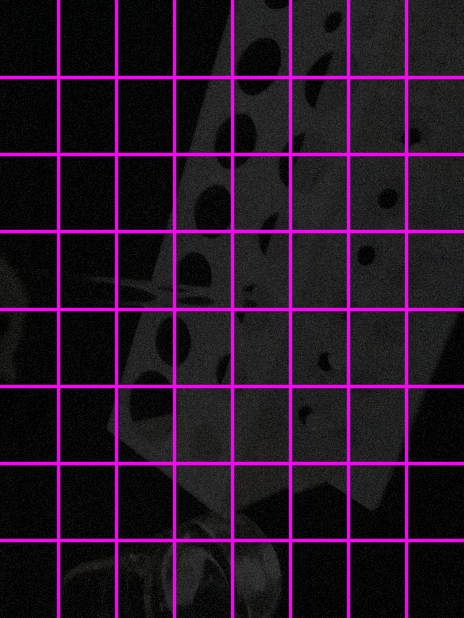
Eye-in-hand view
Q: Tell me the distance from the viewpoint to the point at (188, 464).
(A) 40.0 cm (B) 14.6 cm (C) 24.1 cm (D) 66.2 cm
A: C
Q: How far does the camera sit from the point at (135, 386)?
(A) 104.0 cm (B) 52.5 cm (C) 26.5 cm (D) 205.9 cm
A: C
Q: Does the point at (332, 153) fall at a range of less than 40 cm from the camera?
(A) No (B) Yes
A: B
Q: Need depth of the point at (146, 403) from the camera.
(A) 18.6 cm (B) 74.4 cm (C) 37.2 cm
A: C
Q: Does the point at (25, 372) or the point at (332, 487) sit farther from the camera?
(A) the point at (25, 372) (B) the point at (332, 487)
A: A
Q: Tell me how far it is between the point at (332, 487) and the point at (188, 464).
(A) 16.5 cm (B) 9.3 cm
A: B
